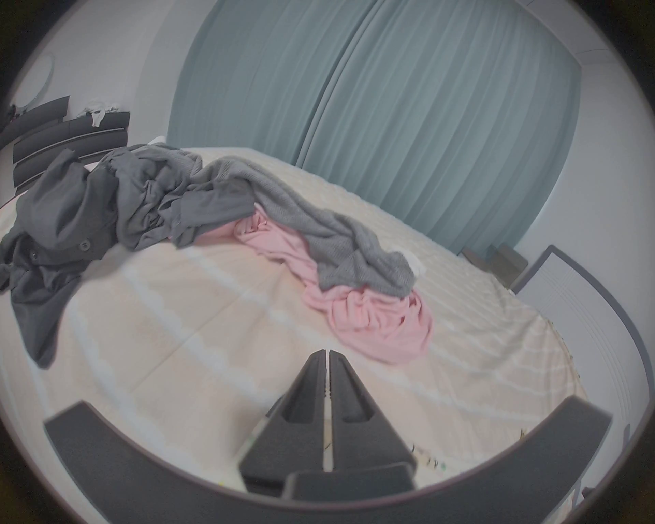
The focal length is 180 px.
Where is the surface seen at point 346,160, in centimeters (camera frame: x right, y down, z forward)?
(12.5, -64.4, 102.9)

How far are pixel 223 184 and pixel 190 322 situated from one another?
0.18 meters

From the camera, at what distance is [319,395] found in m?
0.06

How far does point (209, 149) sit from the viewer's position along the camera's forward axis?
607mm

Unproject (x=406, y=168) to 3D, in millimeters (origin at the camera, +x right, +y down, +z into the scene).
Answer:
(495, -577, 958)

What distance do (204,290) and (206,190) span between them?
13.1 centimetres

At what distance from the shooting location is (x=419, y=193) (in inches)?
39.74

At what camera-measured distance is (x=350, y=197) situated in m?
0.77

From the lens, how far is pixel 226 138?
1.09 meters

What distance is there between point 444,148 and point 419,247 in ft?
2.50

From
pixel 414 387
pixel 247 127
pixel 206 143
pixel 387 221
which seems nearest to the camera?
pixel 414 387

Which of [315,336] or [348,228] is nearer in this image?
[315,336]

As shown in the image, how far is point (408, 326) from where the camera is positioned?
0.18 m

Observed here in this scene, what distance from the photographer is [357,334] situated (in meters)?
0.17

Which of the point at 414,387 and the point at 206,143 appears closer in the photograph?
the point at 414,387

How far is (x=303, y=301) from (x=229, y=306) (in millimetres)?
83

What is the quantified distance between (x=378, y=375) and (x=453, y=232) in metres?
1.29

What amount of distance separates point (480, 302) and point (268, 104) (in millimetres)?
1585

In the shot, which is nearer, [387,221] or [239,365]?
[239,365]

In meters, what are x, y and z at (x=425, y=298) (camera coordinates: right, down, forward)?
(0.204, 0.075, 0.331)

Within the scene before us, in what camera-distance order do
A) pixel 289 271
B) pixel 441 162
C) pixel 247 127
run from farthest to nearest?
pixel 247 127 → pixel 441 162 → pixel 289 271

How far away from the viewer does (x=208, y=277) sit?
17.6 centimetres

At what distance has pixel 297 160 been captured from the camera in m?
1.08
